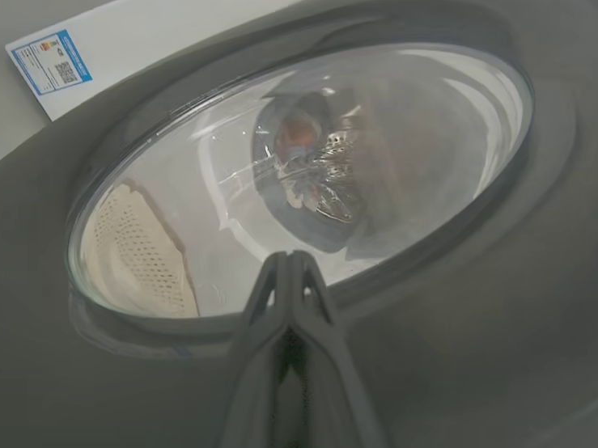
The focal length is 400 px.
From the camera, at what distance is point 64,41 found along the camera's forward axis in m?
0.463

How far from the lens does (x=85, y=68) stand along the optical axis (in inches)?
18.85

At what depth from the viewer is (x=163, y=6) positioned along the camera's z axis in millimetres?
418

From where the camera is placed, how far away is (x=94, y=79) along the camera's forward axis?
0.483m

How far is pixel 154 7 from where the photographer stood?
42.1 cm

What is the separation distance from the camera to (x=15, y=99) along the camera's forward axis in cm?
54.9
